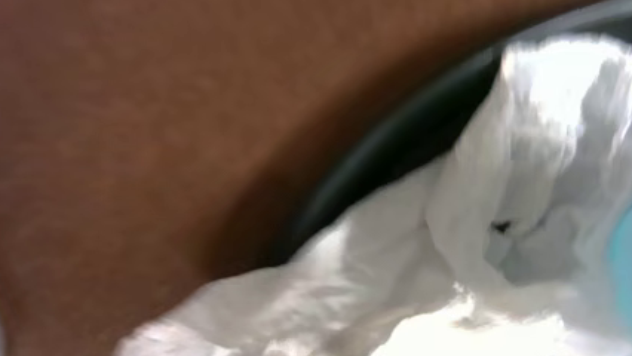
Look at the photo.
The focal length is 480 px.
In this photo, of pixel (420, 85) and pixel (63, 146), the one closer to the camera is pixel (420, 85).
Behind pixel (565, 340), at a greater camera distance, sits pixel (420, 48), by 1.9 inches.
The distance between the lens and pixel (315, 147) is 7.2 inches.
